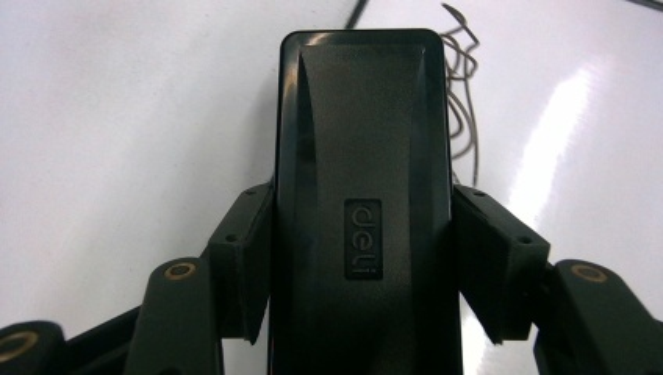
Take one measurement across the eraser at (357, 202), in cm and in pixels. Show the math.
Real size ≈ 4.2 cm
Opposite edges: (275, 202), (449, 202)
Size in pixels = 449 - 275 = 174 px
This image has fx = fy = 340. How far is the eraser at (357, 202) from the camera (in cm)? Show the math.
Depth = focal length * real size / size in pixels = 340 * 4.2 / 174 = 8.2 cm
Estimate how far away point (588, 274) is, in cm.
6.2
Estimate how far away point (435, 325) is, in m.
0.077
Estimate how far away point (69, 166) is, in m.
0.136
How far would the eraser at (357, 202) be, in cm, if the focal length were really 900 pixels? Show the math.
Depth = focal length * real size / size in pixels = 900 * 4.2 / 174 = 21.7 cm
